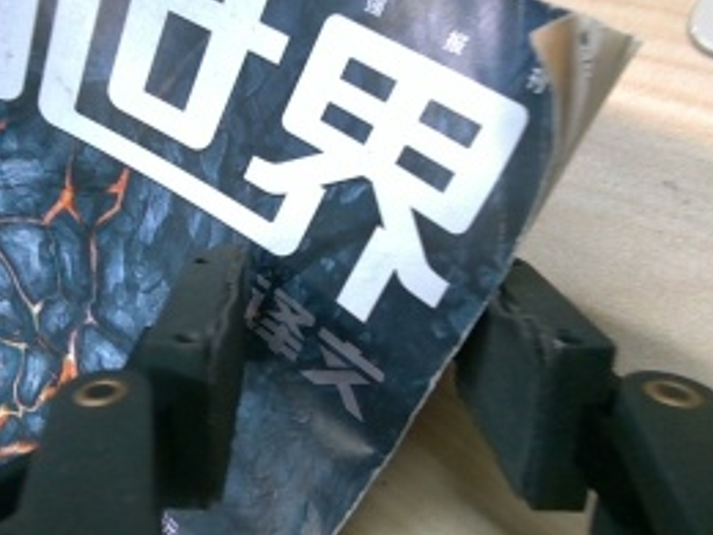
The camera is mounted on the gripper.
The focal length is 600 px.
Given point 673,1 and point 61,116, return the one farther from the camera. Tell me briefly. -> Probably point 673,1.
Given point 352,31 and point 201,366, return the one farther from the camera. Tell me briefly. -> Probably point 352,31.
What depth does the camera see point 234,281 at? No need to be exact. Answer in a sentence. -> That's 3 inches.
